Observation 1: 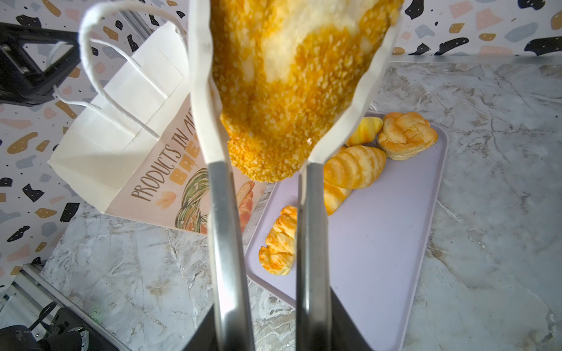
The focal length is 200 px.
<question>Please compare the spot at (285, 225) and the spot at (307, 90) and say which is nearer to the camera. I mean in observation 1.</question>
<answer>spot at (307, 90)</answer>
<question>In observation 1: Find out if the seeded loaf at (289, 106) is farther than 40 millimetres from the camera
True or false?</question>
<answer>True.</answer>
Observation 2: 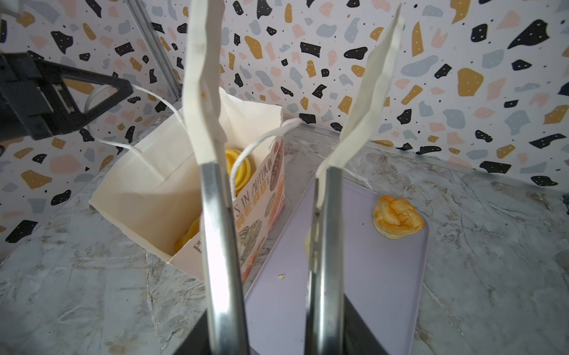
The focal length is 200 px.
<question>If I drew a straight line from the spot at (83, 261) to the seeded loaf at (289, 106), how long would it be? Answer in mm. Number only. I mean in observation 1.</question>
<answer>661</answer>
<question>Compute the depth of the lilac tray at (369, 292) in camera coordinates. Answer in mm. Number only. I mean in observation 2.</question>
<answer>369</answer>
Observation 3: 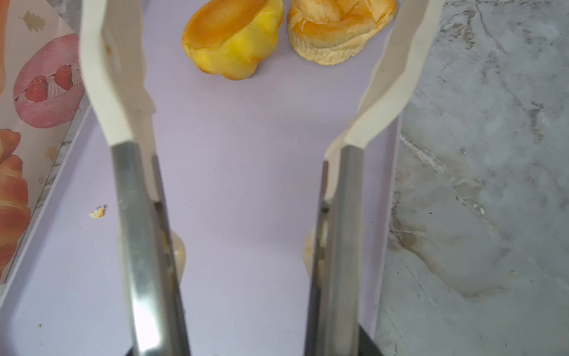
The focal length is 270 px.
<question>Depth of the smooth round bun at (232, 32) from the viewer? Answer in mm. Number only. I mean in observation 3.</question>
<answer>195</answer>
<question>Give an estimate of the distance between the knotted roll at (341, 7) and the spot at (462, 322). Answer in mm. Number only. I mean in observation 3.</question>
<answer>242</answer>
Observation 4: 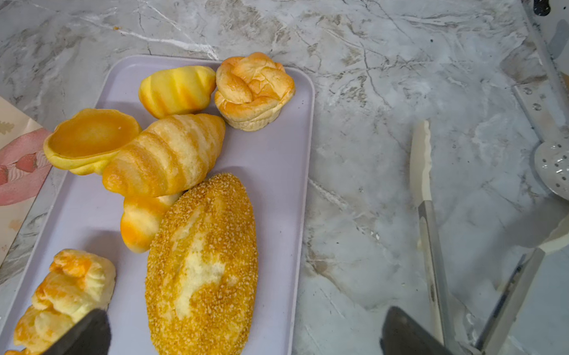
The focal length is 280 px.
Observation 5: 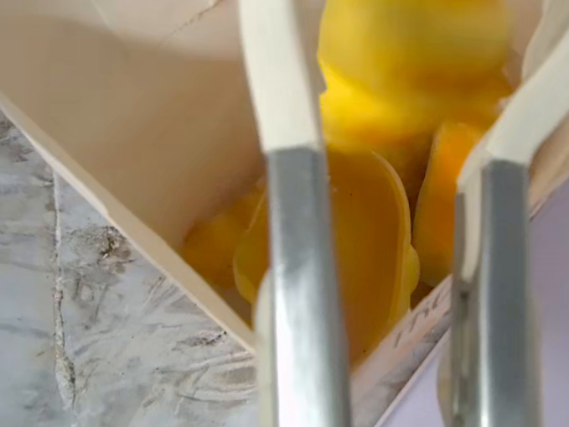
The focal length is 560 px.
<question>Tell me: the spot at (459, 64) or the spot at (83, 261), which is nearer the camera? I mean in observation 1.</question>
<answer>spot at (459, 64)</answer>
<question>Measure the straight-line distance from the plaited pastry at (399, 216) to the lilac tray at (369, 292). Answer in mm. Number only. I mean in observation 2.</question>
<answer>150</answer>
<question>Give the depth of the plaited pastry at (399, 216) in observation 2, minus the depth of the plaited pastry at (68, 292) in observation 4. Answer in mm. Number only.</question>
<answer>187</answer>
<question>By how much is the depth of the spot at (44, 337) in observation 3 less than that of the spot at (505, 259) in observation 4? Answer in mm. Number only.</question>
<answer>103</answer>
